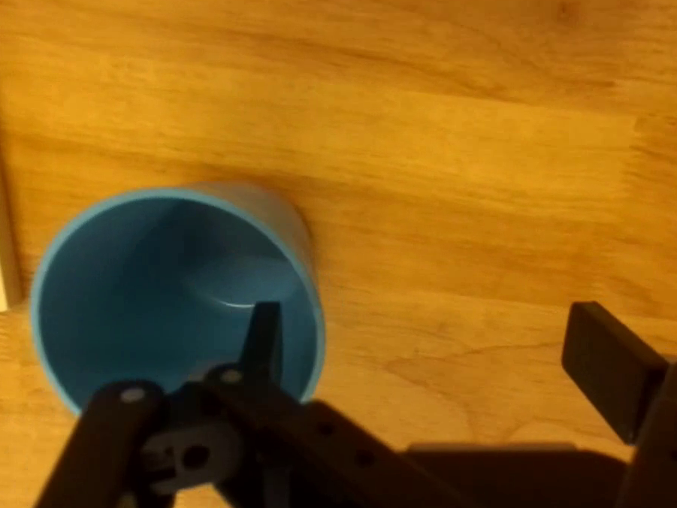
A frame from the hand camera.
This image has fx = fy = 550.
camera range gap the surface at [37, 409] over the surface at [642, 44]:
56 millimeters
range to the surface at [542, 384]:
227 millimeters
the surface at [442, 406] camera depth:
232 millimeters
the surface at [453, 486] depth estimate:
83 millimeters
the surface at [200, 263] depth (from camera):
216 millimeters
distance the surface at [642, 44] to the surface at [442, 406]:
153 millimeters
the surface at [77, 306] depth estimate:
153 millimeters
